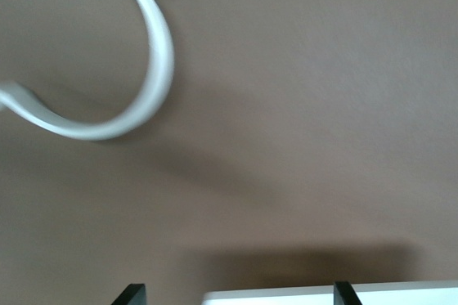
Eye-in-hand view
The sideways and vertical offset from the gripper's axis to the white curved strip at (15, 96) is 219 millimeters left and 118 millimeters up.
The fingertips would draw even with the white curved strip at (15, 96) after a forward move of 138 millimeters.
